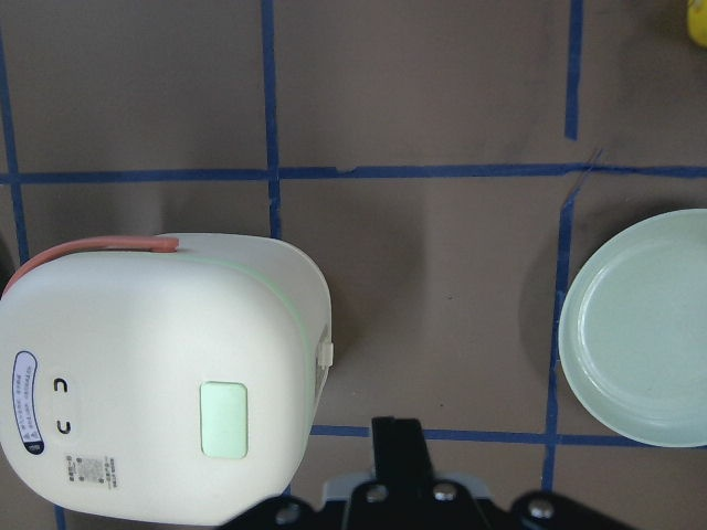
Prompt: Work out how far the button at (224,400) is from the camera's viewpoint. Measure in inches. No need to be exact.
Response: approximately 11 in

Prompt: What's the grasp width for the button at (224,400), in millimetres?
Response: approximately 25 mm

